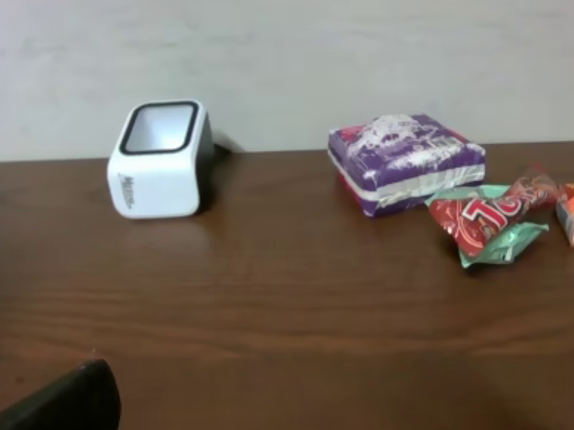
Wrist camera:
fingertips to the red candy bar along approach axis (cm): 24.6
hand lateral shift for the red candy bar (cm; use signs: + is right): +9.1
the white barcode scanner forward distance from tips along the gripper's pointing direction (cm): 38.0
